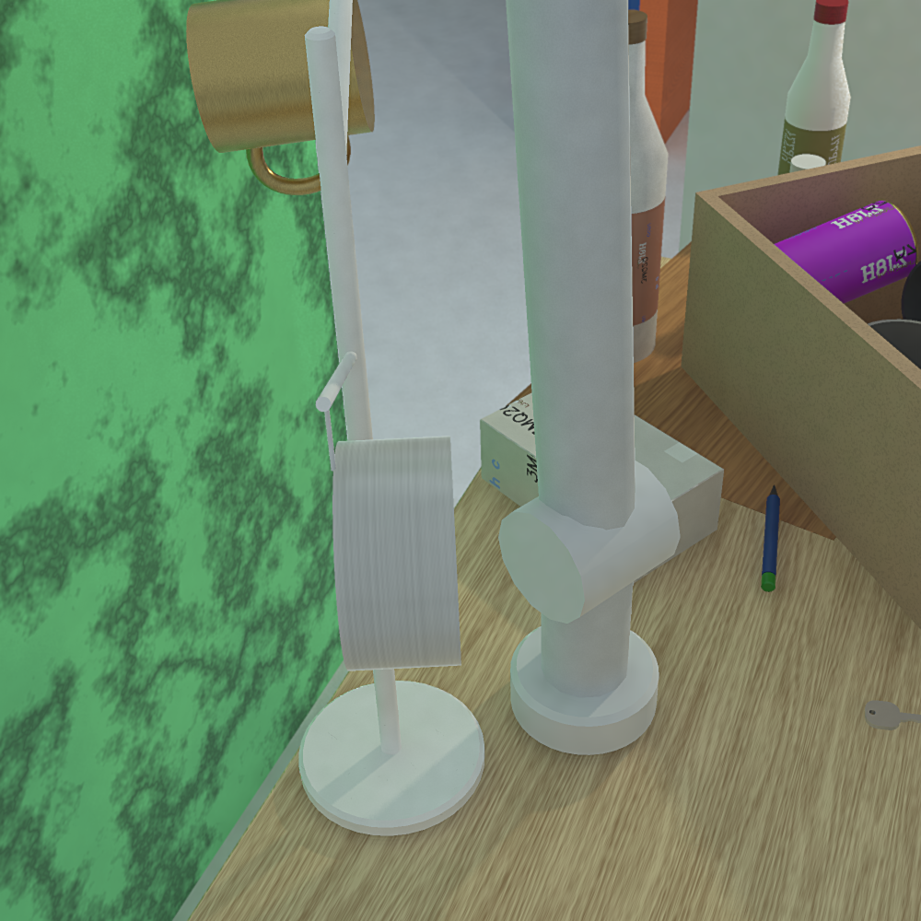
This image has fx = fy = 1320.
Range to the pen near (770, 542)?
(A) 97 centimeters (B) 169 centimeters
Answer:
(A) 97 centimeters
Could you estimate how much farther the surface at (452, 199) is from the camera than the mug near (267, 79)?
(A) 221 centimeters (B) 122 centimeters
Answer:
(A) 221 centimeters
If I'm looking through this camera, how far away is the can near (856, 250)?
(A) 59 centimeters (B) 104 centimeters (C) 182 centimeters
Answer:
(B) 104 centimeters
which is nearer, the surface at (475, 290) or the surface at (580, 623)
(A) the surface at (475, 290) (B) the surface at (580, 623)
Answer:
(B) the surface at (580, 623)
Please report the distance between the lens and the surface at (652, 5).
(A) 285 centimeters (B) 421 centimeters (C) 621 centimeters (D) 916 centimeters
Answer:
(A) 285 centimeters
